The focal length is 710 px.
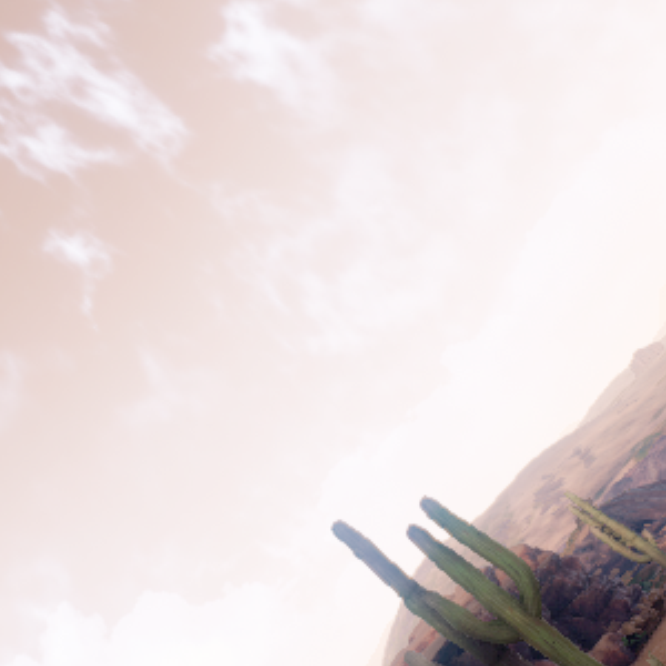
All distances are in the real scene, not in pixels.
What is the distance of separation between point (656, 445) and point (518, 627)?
2344 inches

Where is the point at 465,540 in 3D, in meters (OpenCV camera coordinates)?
(1.38, 2.22, 8.00)

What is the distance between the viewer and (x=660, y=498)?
118 ft

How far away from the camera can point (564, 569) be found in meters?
21.2

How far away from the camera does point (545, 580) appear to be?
20507mm

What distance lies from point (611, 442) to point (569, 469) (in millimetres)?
5186

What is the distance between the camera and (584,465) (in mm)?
75196

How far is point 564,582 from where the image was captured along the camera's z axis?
2034cm

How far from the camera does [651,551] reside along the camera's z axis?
75.4 ft

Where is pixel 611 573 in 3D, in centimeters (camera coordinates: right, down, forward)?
(1190, 1038, 3294)

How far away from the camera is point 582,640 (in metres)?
18.8

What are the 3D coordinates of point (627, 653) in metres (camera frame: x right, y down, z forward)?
(5.84, 6.44, 15.42)

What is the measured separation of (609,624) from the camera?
18.7m

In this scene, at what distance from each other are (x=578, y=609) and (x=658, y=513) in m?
16.3

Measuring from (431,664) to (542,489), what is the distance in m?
74.2

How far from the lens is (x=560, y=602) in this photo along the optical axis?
19952 millimetres
